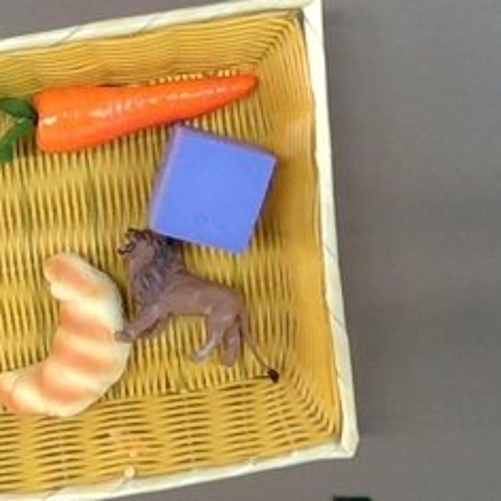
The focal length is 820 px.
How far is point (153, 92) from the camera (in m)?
0.512
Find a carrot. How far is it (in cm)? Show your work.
Pixel: (83, 115)
Endpoints: (37, 121), (215, 108)
Apparent span = √((215 - 37)² + (121 - 108)²) = 178 px
Actual span ≈ 11.2 cm
Depth = focal length × actual span / apparent span = 820 × 11.2 / 178 = 51.6 cm
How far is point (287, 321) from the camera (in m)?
0.558
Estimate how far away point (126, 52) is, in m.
0.487
